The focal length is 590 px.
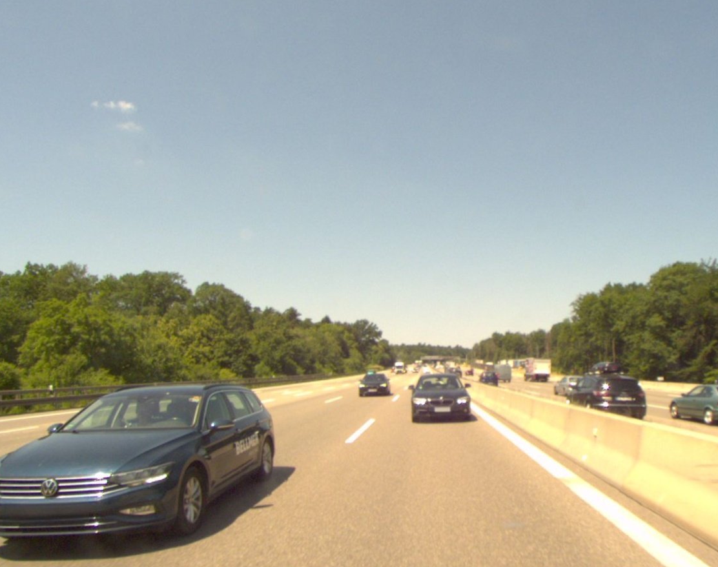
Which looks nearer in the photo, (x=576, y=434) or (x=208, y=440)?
(x=208, y=440)

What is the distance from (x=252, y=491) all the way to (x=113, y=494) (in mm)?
3392

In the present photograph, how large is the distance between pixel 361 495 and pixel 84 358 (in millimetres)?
40851

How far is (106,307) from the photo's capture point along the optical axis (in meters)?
52.6

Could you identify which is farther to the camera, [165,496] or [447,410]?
[447,410]

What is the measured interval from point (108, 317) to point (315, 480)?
4357 centimetres

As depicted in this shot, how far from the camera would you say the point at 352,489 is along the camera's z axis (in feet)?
26.3

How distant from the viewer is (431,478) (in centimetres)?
854

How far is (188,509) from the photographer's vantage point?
5607 mm

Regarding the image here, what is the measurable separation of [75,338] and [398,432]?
134 feet

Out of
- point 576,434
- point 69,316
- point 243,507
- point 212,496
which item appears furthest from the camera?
point 69,316

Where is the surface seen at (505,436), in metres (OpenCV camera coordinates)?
(3.47, 3.61, 13.09)

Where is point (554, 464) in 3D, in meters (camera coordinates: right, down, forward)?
(3.28, 3.00, 9.10)

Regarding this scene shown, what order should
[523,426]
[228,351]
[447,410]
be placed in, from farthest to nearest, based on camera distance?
[228,351], [447,410], [523,426]

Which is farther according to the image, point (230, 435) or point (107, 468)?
point (230, 435)

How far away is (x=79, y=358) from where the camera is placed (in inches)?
1757

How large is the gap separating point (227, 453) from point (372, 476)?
9.99 ft

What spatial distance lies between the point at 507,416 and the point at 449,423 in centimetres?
172

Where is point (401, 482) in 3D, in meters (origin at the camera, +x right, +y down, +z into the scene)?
(0.65, 2.97, 8.36)

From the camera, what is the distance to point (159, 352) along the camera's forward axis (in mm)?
55559

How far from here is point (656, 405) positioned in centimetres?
1583

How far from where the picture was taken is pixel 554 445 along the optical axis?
10202 millimetres

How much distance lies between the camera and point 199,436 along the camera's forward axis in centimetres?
645
